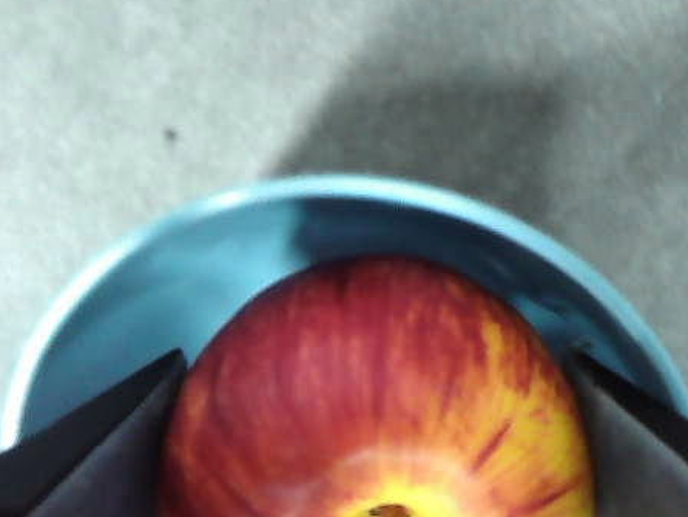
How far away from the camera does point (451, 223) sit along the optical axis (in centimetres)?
13.3

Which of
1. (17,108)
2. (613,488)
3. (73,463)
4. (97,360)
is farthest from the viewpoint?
(17,108)

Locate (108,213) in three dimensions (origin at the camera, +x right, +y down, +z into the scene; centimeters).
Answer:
(-5.6, -1.1, 16.9)

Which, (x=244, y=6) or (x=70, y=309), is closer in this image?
(x=70, y=309)

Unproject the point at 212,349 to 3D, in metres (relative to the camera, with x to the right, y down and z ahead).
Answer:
(-0.020, 0.014, 0.110)

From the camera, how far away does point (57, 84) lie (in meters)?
0.162

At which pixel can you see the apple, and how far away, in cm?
[378,435], 9.5 cm

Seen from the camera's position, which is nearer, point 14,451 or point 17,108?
point 14,451

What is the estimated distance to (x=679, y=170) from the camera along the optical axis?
14.4 cm

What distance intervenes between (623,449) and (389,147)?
79 millimetres

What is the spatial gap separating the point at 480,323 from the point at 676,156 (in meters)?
0.071

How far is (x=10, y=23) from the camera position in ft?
0.523

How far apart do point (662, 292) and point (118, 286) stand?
114mm

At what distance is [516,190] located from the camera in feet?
0.496

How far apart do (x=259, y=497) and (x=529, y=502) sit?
37 mm

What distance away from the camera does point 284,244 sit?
14.4cm

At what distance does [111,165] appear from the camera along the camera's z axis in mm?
166

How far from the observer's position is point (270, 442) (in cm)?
9.6
